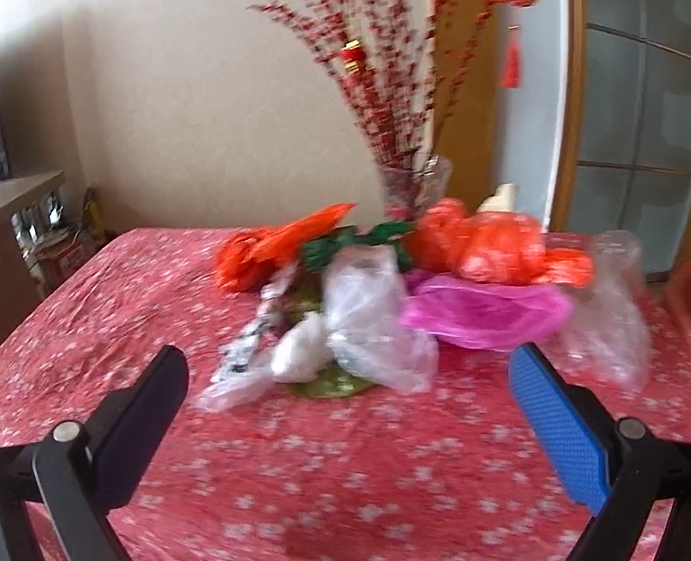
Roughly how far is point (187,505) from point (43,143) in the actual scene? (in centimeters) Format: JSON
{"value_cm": 130.5}

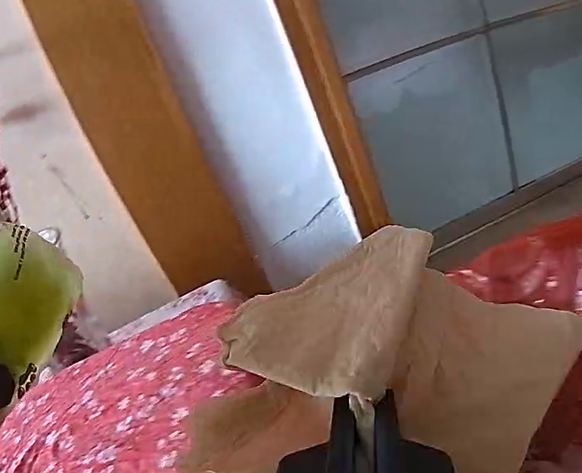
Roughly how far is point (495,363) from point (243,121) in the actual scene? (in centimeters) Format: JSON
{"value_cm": 79.2}

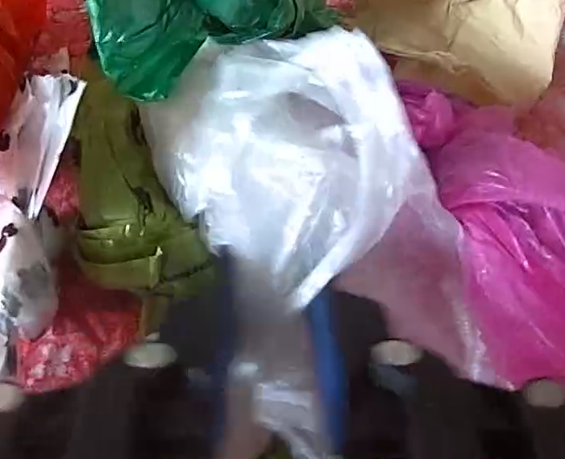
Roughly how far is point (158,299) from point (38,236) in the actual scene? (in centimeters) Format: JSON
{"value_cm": 3.7}

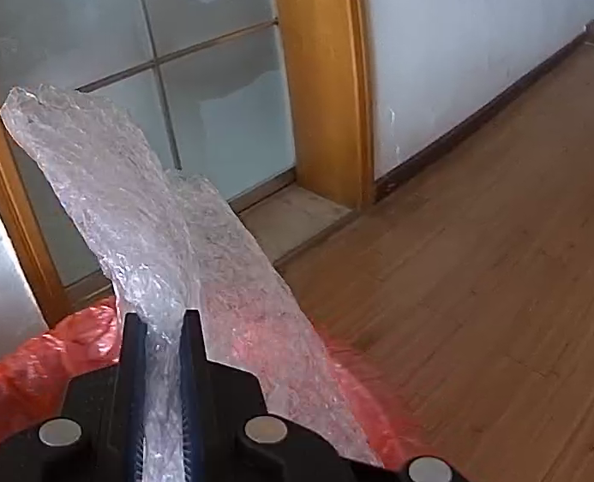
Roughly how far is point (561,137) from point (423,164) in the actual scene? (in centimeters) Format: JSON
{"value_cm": 70.3}

